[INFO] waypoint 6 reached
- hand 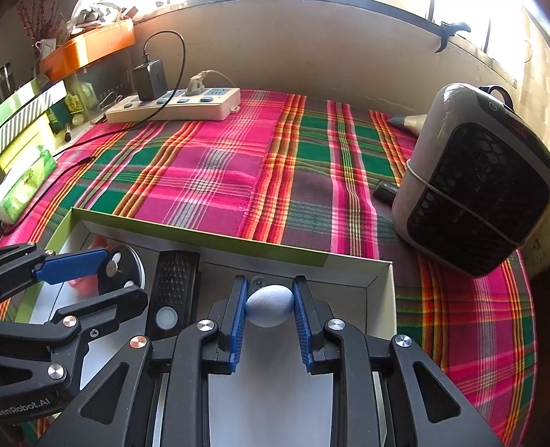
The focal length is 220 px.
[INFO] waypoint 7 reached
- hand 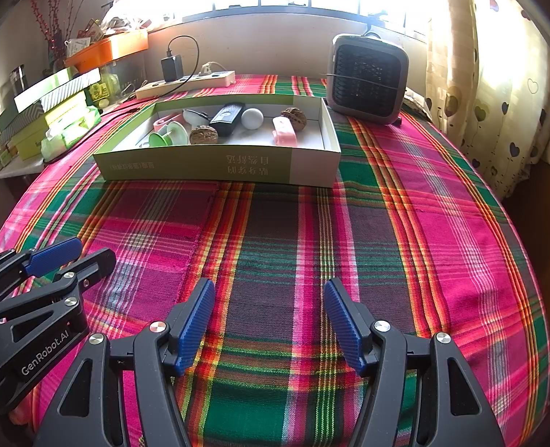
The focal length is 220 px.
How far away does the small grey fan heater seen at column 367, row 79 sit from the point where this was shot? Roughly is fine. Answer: Approx. 24 cm
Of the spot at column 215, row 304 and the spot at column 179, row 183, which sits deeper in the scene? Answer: The spot at column 179, row 183
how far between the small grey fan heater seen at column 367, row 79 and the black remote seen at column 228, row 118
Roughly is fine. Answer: Approx. 20 cm
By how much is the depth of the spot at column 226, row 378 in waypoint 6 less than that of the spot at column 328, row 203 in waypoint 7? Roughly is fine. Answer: 7 cm
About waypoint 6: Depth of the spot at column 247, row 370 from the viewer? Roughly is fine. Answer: Approx. 10 cm
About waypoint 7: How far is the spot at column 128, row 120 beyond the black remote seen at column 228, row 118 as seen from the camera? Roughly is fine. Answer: Approx. 9 cm
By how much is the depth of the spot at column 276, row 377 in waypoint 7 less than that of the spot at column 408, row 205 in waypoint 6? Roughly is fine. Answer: 5 cm
